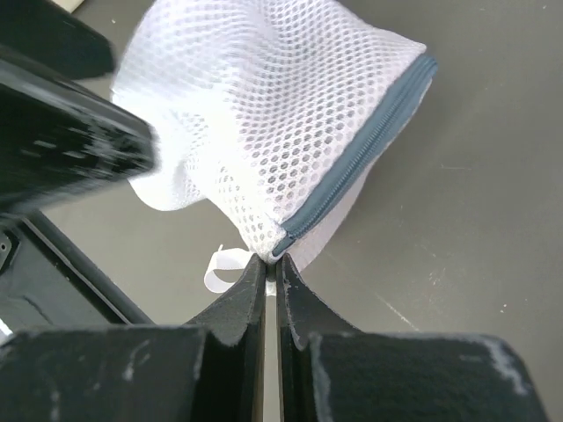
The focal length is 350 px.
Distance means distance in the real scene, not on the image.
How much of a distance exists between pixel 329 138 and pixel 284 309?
2.63 inches

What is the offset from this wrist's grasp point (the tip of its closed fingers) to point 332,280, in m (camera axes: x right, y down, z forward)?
(0.049, 0.039, 0.155)

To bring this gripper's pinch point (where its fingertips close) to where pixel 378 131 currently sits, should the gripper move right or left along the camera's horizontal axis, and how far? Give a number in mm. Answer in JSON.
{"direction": "right", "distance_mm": 40}

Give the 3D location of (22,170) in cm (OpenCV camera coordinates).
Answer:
(-5.4, -0.9, 7.1)

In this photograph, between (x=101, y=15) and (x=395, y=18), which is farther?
(x=101, y=15)

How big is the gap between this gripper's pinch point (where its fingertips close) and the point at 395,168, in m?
0.171

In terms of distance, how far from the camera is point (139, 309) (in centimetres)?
37.3

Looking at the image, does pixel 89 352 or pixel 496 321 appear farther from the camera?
pixel 496 321

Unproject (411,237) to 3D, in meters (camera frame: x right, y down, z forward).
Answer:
(0.106, 0.019, 0.280)

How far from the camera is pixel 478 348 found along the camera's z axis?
3.2 cm

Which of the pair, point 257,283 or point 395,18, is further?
point 395,18

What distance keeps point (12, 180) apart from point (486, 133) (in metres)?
0.285

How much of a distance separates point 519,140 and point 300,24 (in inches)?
7.64

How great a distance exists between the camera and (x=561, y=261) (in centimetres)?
25.0

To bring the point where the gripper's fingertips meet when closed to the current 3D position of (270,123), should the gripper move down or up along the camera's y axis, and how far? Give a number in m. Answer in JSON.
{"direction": "up", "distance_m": 0.056}

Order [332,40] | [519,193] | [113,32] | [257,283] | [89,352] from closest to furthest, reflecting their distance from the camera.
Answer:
1. [89,352]
2. [257,283]
3. [332,40]
4. [519,193]
5. [113,32]

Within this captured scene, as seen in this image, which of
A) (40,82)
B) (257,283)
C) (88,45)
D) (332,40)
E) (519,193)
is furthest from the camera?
(519,193)

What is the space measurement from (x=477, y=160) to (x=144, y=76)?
23.8 centimetres

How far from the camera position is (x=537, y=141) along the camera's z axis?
0.247 metres

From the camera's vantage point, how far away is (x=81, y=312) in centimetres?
39.3

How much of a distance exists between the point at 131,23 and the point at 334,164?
0.318 m

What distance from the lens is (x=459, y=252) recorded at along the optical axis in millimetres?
271

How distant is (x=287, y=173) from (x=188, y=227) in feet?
0.781

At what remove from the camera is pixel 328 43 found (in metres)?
0.148

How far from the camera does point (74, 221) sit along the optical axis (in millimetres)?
385

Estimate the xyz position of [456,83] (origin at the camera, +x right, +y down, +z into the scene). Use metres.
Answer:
(0.132, -0.099, 0.259)

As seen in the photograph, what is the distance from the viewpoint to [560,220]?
24.8 centimetres
